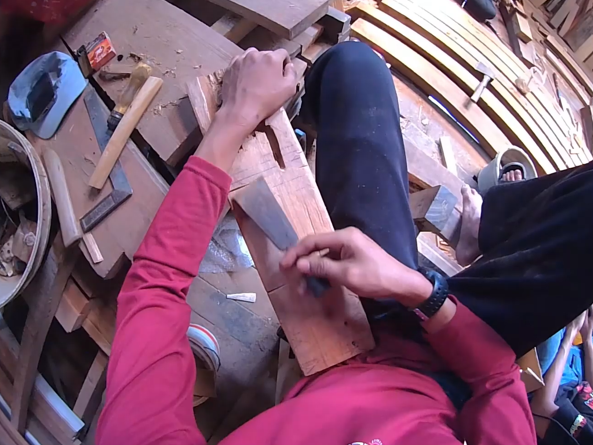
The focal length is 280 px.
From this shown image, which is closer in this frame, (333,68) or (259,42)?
(333,68)

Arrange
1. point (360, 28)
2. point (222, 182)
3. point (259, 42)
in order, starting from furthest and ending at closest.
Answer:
point (360, 28) → point (259, 42) → point (222, 182)

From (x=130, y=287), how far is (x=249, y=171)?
217 mm

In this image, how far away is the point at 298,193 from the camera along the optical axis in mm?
374

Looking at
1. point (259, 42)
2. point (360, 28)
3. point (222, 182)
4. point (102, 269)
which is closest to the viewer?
point (222, 182)

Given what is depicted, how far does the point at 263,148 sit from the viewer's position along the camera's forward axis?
368mm

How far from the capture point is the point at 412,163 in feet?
3.28

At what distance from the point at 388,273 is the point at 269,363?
3.065 ft

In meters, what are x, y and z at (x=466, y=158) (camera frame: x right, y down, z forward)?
(0.781, -0.303, 1.094)

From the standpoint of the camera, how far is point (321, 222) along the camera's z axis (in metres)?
0.38

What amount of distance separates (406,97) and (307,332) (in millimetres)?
1111

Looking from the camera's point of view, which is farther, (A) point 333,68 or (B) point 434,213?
(B) point 434,213

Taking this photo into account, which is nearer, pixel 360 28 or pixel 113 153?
pixel 113 153

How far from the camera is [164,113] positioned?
37.9 centimetres

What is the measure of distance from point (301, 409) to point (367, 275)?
16.1cm

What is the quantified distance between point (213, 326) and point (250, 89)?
97.7 centimetres

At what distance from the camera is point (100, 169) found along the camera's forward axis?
1.163 ft

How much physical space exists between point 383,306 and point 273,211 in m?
0.20

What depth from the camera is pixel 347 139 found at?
35.8 centimetres

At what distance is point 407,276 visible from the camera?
0.29 m

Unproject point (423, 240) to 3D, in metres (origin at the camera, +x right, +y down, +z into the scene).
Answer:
(0.486, 0.062, 0.996)

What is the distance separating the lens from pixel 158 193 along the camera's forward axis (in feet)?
1.24

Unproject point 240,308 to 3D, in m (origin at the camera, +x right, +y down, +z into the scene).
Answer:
(-0.219, 0.333, 1.044)
